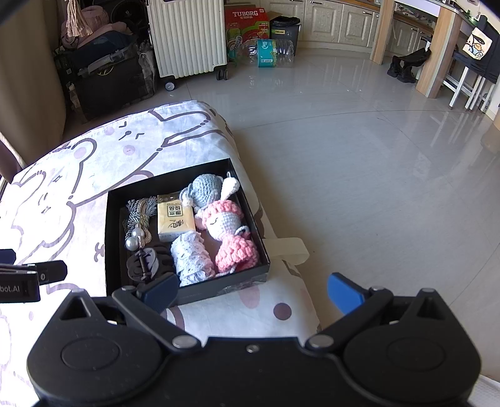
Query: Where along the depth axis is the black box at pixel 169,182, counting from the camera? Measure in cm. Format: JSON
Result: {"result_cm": 33.7}
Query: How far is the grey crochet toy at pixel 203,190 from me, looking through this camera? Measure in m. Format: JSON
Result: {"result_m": 0.318}
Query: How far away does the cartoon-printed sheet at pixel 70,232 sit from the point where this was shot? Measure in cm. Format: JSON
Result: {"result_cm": 33.9}
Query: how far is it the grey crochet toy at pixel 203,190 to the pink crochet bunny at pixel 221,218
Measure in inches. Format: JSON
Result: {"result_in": 2.1}
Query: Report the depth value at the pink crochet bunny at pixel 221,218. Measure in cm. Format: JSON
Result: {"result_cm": 29.4}
